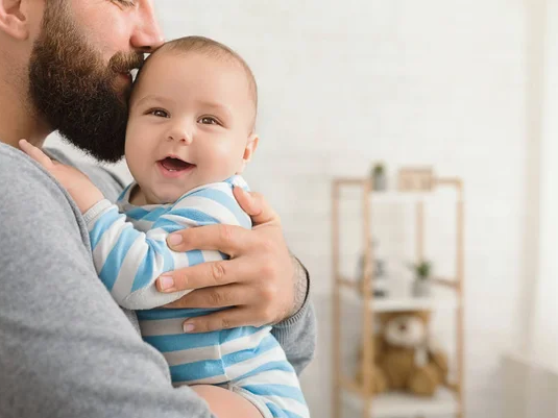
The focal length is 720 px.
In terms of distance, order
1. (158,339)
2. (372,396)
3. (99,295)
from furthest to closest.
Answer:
(372,396)
(158,339)
(99,295)

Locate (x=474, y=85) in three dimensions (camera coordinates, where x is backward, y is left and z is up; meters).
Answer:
(-3.55, -0.96, 0.61)

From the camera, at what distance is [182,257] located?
1072 mm

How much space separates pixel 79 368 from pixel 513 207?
10.4ft

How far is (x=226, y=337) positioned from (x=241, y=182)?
29 centimetres

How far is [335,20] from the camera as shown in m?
3.37

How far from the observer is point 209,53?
1.26 m

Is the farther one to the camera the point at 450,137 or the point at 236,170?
the point at 450,137

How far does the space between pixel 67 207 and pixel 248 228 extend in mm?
355

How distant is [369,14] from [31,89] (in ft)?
8.03

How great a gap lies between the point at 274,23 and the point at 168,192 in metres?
2.27

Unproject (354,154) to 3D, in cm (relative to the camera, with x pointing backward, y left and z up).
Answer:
(-342, -36, 26)

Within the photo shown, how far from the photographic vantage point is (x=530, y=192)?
363cm

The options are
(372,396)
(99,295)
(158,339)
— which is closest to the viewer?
(99,295)

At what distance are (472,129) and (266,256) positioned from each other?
2610mm

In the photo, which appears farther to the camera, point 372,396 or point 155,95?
point 372,396

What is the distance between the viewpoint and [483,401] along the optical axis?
3624 millimetres

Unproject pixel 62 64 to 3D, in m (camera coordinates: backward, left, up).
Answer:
(-1.21, 0.37, 0.25)

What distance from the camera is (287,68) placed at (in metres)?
3.33

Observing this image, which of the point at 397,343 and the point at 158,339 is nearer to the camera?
the point at 158,339

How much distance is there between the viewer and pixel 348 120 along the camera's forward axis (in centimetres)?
340

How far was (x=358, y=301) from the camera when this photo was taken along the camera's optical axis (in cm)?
324

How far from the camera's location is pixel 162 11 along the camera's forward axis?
317 cm
